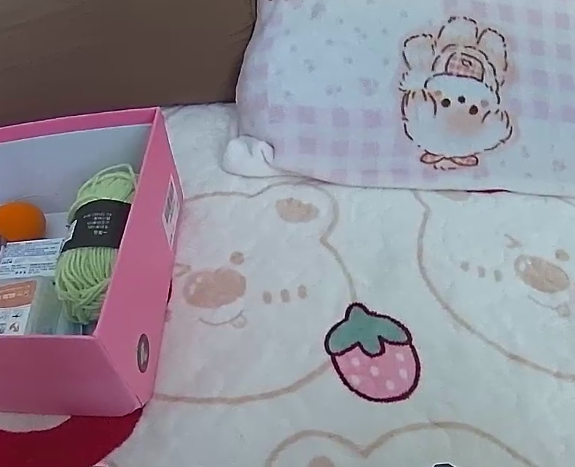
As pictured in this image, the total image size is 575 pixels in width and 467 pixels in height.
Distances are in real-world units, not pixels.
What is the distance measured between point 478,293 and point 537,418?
0.352ft

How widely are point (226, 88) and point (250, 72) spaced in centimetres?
7.5

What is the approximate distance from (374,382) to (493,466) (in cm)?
9.8

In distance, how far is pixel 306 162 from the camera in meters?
0.47

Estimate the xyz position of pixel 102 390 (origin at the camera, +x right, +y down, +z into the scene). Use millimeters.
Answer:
(-114, 93, 307)

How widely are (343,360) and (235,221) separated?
6.15 inches

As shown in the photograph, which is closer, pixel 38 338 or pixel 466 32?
pixel 38 338

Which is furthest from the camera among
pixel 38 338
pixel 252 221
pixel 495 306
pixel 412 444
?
pixel 252 221

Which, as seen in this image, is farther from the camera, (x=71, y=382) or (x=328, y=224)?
(x=328, y=224)

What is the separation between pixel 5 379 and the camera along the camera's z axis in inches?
11.92

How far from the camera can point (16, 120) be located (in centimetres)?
52.6

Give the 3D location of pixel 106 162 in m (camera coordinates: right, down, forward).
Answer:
(-0.148, -0.063, 0.432)

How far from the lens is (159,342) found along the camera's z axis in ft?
1.22

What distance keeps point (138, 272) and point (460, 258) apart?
0.25m

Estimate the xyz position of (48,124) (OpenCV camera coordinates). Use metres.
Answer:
(-0.189, -0.095, 0.403)

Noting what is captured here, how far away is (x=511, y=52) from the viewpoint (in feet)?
1.41

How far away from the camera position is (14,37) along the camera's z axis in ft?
1.57

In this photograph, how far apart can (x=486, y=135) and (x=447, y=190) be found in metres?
0.06

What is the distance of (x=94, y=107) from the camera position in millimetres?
540

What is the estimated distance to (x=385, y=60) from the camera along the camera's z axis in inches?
17.33

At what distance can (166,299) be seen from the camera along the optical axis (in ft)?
1.30

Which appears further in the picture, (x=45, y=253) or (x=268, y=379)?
(x=45, y=253)

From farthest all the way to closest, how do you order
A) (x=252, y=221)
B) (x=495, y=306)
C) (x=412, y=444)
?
(x=252, y=221) > (x=495, y=306) > (x=412, y=444)
